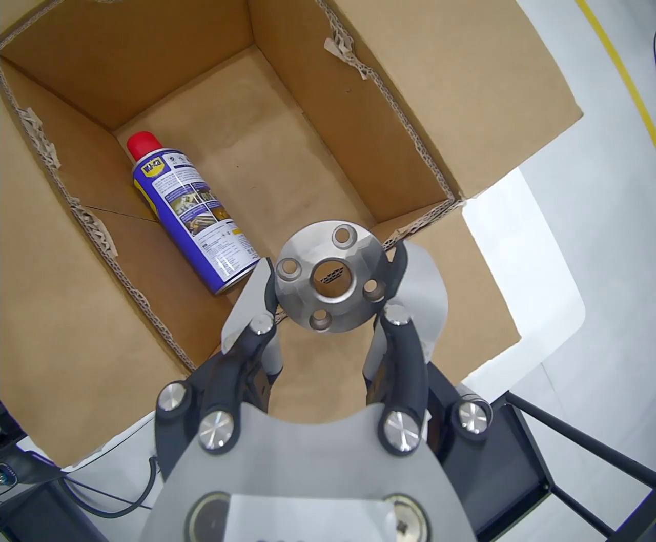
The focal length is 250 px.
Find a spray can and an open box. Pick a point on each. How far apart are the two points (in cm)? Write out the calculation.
Spray can: at (191, 215), depth ≈ 24.6 cm
Open box: at (152, 52), depth ≈ 23.9 cm
Offset across the image ≈ 18.1 cm
Depth offset = 24.6 − 23.9 = 0.7 cm
Total distance = √(offset across the image² + depth offset²) = √(18.1² + 0.7²) = 18.1 cm
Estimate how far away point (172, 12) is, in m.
0.213
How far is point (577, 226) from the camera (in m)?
1.092
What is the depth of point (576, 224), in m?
1.091
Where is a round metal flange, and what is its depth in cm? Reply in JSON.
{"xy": [354, 313], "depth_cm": 11.3}
